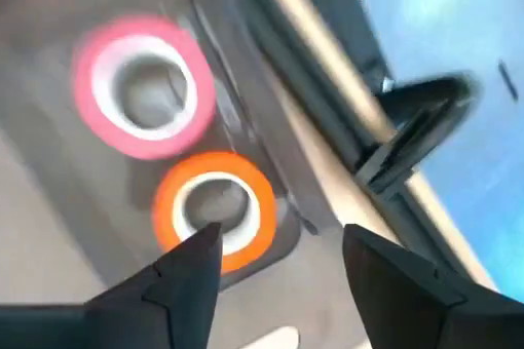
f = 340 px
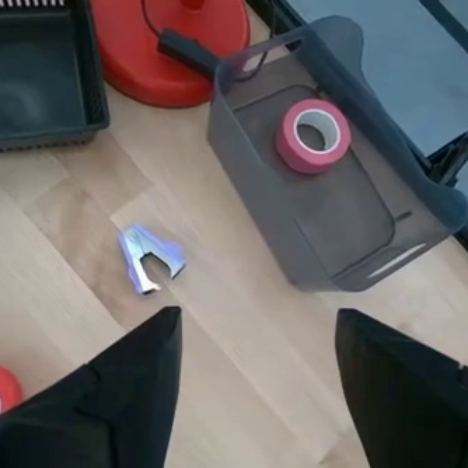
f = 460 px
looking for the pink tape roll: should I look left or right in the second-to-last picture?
left
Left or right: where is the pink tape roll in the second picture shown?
right
